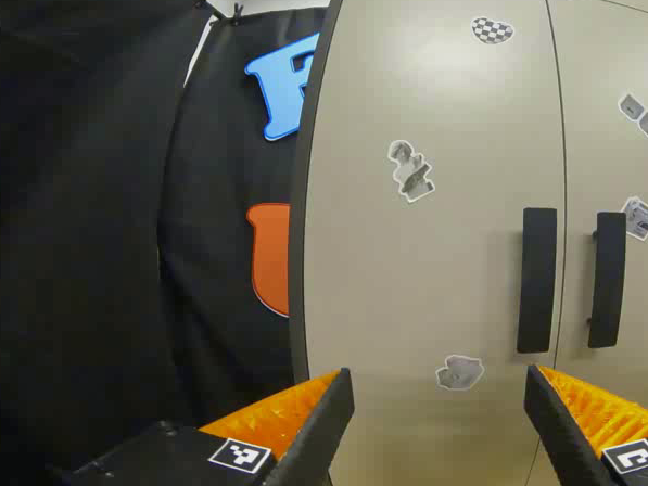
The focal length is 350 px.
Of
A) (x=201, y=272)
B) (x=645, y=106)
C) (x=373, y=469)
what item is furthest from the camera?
(x=201, y=272)

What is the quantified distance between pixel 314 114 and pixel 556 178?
226 mm

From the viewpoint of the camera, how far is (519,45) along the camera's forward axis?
0.242 m

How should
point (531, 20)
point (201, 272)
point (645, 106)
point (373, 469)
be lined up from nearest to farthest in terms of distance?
point (645, 106), point (531, 20), point (373, 469), point (201, 272)

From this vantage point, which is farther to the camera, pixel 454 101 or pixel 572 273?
pixel 454 101

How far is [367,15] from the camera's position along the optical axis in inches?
11.34

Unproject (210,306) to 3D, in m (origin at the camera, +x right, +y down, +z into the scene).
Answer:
(-0.263, 0.156, 0.741)

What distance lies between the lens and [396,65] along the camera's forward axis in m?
0.278

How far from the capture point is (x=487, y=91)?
25.4 cm

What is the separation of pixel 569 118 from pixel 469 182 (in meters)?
0.119

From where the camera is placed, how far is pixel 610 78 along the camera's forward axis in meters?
0.212

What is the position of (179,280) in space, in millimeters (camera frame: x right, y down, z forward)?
(-342, 97, 755)

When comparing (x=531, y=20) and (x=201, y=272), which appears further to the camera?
(x=201, y=272)

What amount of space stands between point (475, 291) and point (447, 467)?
0.225 metres

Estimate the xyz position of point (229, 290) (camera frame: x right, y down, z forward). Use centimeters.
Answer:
(-21.0, 11.3, 73.2)

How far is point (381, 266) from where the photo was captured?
0.938ft

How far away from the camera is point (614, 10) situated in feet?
0.657

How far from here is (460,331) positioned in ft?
0.878

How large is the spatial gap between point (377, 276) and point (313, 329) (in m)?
0.081

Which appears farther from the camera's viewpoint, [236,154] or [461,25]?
[236,154]

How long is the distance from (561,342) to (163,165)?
82.7 cm

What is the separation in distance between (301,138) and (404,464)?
380 millimetres

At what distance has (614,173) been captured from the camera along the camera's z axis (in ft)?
0.714
